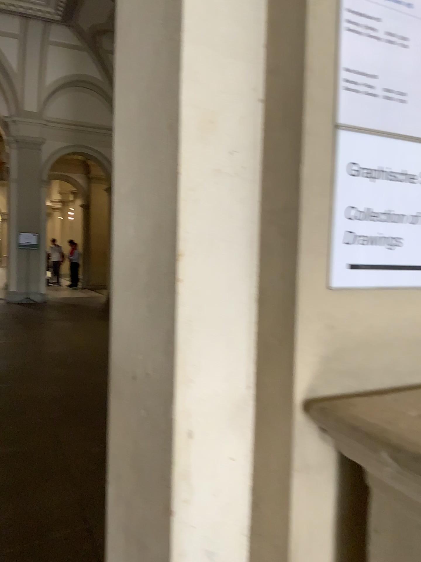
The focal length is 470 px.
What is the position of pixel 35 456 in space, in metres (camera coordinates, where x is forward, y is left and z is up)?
(2.92, 1.09, -1.14)

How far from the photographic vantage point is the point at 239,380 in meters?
0.97

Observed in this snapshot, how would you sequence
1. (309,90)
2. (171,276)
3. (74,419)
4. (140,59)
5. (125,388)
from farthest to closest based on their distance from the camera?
(74,419), (125,388), (140,59), (171,276), (309,90)

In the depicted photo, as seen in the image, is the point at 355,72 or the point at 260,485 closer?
the point at 355,72

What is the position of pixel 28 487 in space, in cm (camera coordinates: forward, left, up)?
(255, 99, -116)

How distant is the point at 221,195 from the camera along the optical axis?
920mm

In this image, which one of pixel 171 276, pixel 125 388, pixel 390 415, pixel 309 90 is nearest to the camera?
pixel 390 415

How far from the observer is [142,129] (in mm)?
1201

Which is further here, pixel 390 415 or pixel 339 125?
pixel 339 125

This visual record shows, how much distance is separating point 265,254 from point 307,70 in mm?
350

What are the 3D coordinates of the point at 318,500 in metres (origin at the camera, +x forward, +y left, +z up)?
(0.93, -0.21, -0.45)

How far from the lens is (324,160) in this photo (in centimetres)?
86

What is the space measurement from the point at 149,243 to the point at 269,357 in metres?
0.36

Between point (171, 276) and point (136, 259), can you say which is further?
point (136, 259)

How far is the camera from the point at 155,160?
3.23 feet

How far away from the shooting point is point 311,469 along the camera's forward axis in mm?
919

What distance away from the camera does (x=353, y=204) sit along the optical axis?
2.91ft

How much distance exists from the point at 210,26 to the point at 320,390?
0.73 metres

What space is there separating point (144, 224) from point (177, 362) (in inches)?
14.6

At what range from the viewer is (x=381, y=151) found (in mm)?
895

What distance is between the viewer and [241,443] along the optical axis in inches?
38.1

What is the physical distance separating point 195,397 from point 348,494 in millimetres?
335

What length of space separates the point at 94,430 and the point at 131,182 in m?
2.63
